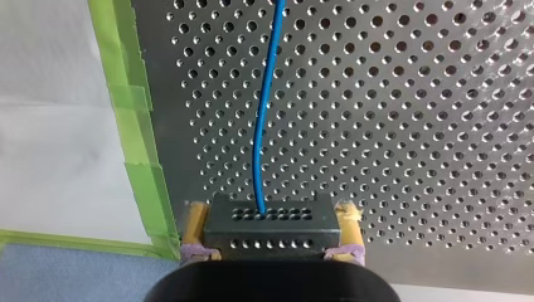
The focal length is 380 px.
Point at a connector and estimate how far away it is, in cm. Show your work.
Position in the image: (270, 238)
Edges: (204, 227), (336, 225)
Size in pixels = sqrt((336 - 204)^2 + (227 - 225)^2) = 132 px
Physical size: about 3.9 cm
Distance = focal length * physical size / size in pixels = 380 * 3.9 / 132 = 11.2 cm
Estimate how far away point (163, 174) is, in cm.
41.8
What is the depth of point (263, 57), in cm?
32.5
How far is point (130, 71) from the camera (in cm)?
35.6
